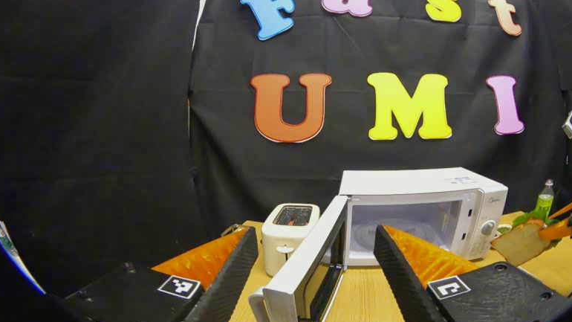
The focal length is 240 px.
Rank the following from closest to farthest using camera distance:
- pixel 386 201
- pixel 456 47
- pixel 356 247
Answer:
pixel 386 201
pixel 356 247
pixel 456 47

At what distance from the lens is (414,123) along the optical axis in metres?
0.745

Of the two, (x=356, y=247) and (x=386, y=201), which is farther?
(x=356, y=247)

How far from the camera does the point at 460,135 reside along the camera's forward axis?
0.700 metres

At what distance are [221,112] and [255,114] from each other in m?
0.148

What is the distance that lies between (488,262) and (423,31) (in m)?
0.944

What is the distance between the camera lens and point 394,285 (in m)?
0.097

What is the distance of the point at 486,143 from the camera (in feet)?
2.197

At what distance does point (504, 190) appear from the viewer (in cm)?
36.1

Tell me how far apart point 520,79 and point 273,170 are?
1135mm

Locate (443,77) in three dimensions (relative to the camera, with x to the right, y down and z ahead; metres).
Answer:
(0.585, -0.338, 0.690)

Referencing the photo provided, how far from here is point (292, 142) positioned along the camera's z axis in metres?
0.863

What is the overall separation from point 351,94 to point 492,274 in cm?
82.0

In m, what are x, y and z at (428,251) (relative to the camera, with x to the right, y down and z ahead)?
(0.071, 0.058, 0.102)

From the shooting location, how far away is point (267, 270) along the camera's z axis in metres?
0.492

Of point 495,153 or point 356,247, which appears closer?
point 356,247

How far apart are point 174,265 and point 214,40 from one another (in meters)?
1.033

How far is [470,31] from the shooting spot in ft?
2.010

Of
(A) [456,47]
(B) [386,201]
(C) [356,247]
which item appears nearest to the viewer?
(B) [386,201]

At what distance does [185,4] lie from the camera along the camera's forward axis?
737 millimetres

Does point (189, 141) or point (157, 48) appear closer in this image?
point (157, 48)

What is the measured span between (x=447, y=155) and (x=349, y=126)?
0.393 m

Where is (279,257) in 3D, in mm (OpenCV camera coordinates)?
(-20, 231, 464)
